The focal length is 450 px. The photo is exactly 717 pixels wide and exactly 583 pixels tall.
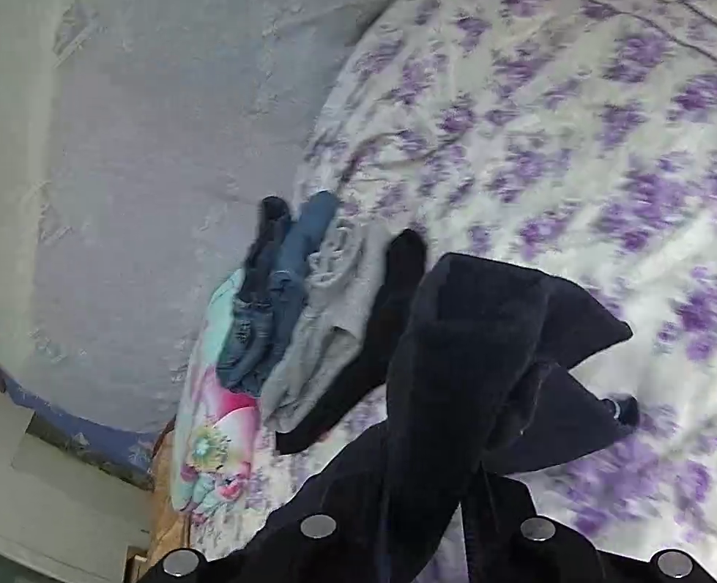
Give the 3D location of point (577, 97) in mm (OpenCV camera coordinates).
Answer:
(181, -172, 329)

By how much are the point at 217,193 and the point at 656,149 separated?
72.1 cm

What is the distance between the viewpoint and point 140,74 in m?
0.610

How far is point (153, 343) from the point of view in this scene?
107.9 cm

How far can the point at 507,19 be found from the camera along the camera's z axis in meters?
0.367

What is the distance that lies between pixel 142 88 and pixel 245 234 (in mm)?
351

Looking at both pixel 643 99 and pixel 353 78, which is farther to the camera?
pixel 353 78

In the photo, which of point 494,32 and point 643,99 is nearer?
point 643,99

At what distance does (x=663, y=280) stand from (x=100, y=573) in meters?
2.217

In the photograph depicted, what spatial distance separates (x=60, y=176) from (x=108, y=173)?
0.130 meters

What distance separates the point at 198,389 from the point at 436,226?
53.9 cm

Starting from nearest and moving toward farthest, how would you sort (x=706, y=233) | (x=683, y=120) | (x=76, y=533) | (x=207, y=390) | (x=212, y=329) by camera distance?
(x=706, y=233), (x=683, y=120), (x=207, y=390), (x=212, y=329), (x=76, y=533)

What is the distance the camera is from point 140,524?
1.712 metres

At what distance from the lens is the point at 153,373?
45.90 inches

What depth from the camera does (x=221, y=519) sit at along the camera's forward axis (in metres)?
0.744

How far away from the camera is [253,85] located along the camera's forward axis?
602mm

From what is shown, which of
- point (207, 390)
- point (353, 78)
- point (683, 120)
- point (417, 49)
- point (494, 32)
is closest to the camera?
point (683, 120)

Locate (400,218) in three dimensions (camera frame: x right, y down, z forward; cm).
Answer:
(5.0, -8.9, 54.1)

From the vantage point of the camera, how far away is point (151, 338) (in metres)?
1.064

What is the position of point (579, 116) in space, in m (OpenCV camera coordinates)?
(0.178, -0.151, 0.322)

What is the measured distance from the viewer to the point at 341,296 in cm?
44.5

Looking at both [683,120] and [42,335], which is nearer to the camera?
[683,120]

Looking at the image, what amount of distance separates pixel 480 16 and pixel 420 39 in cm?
9.0
